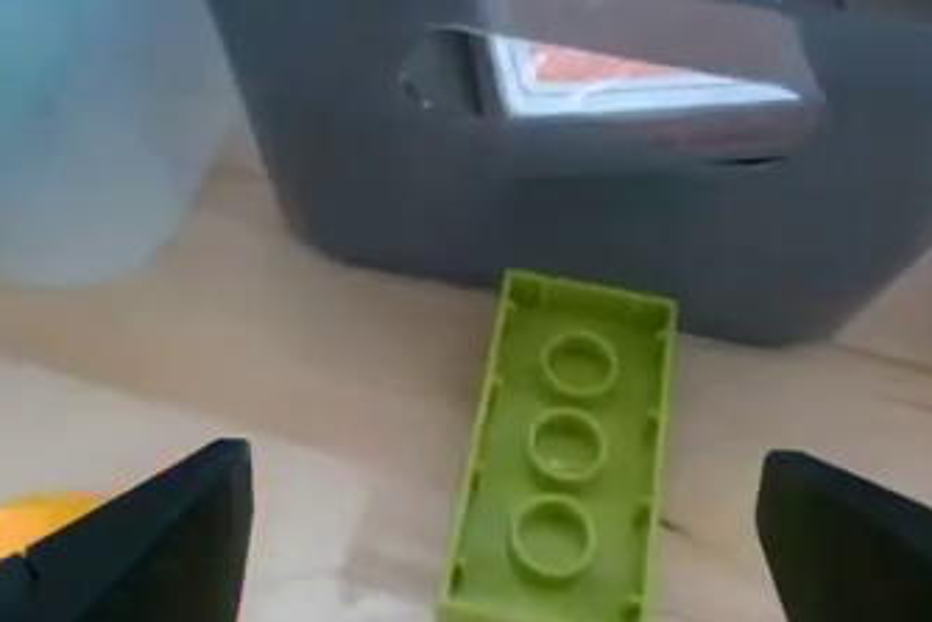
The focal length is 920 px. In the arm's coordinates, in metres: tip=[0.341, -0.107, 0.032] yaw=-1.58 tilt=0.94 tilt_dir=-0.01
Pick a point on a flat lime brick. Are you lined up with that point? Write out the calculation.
Flat lime brick: at (565, 461)
Going straight down, the gripper lands at: (494, 587)
Offset right in the image ~ 0.013 m
Offset up in the image ~ 0.021 m
Image right, in the arm's axes = (cos(yaw), sin(yaw)) = (cos(-1.58), sin(-1.58)) = (-0.009, -1.000)
Image up, in the arm's axes = (-sin(yaw), cos(yaw)) = (1.000, -0.009)
Move = offset right * image right + offset up * image up = 0.013 * (-0.009, -1.000) + 0.021 * (1.000, -0.009) = (0.021, -0.013) m
New position = tip + move = (0.341, -0.107) + (0.021, -0.013) = (0.362, -0.120) m
Length of the move = sqrt(0.021**2 + (-0.013)**2) = 0.025 m
Lined up (within 0.02 m)? 0.025 >= 0.02, so no
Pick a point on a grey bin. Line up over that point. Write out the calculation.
Grey bin: at (651, 129)
Going straight down, the gripper lands at: (494, 587)
Offset right in the image ~ 0.023 m
Offset up in the image ~ 0.054 m
Image right, in the arm's axes = (cos(yaw), sin(yaw)) = (cos(-1.58), sin(-1.58)) = (-0.009, -1.000)
Image up, in the arm's axes = (-sin(yaw), cos(yaw)) = (1.000, -0.009)
Move = offset right * image right + offset up * image up = 0.023 * (-0.009, -1.000) + 0.054 * (1.000, -0.009) = (0.054, -0.023) m
New position = tip + move = (0.341, -0.107) + (0.054, -0.023) = (0.395, -0.130) m
Length of the move = sqrt(0.054**2 + (-0.023)**2) = 0.059 m
Lined up already (within 0.02 m)? 0.059 >= 0.02, so no
